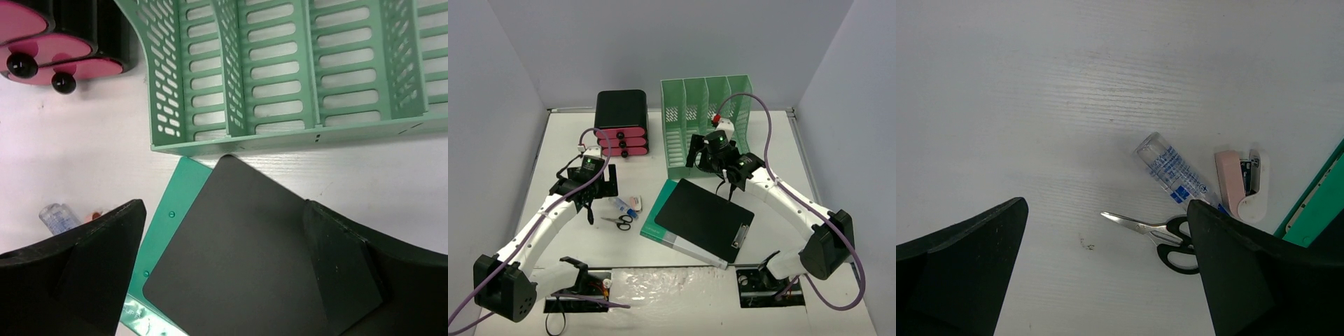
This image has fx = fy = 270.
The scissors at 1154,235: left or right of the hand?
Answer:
right
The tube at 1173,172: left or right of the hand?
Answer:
right
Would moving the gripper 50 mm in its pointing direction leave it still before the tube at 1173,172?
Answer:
yes
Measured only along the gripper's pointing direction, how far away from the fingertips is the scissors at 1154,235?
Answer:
about 44 mm
